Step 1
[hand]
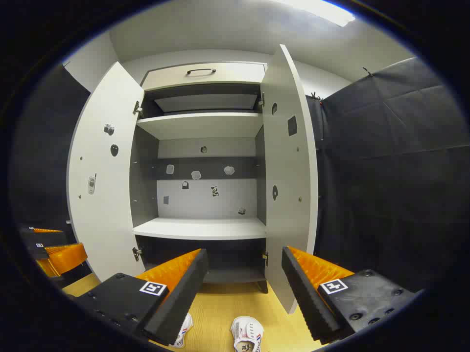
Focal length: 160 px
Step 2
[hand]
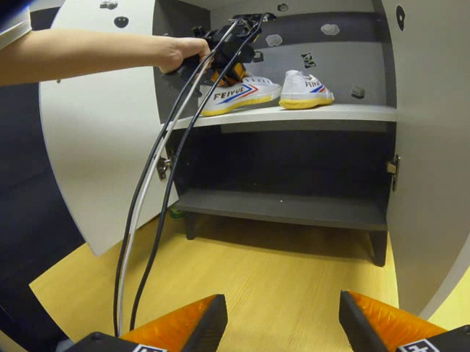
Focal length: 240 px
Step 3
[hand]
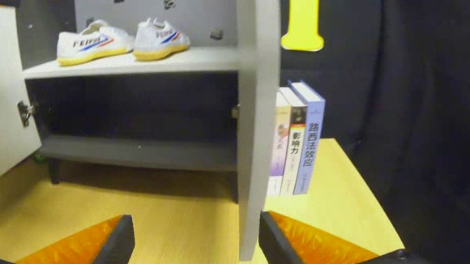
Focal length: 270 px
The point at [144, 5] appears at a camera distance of 58 cm.
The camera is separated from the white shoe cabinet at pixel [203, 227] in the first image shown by 54 cm.
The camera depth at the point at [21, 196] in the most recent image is 45 cm.
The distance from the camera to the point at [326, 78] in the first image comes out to 131 cm.
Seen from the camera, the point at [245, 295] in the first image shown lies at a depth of 43 cm.
